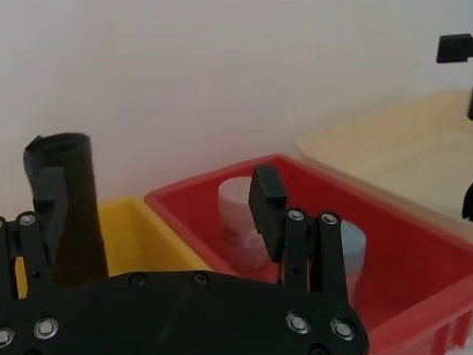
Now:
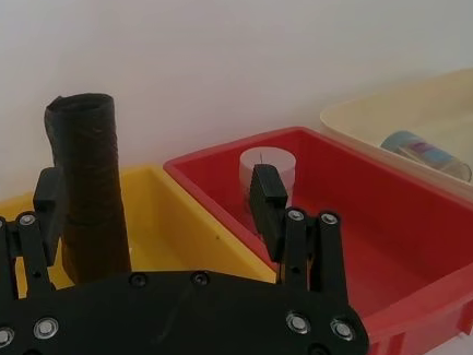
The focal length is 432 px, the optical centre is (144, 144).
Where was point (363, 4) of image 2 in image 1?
[334, 36]
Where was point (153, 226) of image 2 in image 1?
[136, 258]
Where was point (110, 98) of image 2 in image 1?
[87, 138]
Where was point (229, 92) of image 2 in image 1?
[208, 123]
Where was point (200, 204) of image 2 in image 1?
[180, 237]
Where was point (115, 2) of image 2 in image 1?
[93, 41]
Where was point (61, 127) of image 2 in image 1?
[40, 167]
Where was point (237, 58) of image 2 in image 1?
[214, 90]
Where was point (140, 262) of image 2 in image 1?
hidden
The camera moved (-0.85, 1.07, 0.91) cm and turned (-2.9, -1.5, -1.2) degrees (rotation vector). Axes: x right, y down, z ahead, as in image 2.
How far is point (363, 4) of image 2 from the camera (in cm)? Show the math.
Same point in image 1: (334, 36)
Lens distortion: small
Corrected for the turn = (334, 36) rotated by (2.9, 1.5, 1.2) degrees = (353, 15)
Disparity in y = 15 - 4 = 11 px
Pixels from centre = 15 - 144 = -129 px
Depth = (focal length * move down - pixels from centre * move ahead) / disparity = (432 * 1.07 - (-129) * 0.91) / 11 = (462.24 - (-117.39)) / 11 = 579.63 / 11 = 52.7 cm
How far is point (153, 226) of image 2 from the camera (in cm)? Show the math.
Same point in image 1: (136, 258)
Lens distortion: small
Corrected for the turn = (136, 258) rotated by (2.9, 1.5, 1.2) degrees = (145, 235)
Disparity in y = 235 - 226 = 9 px, too small to triangulate
Depth by eye: about 45.0 cm
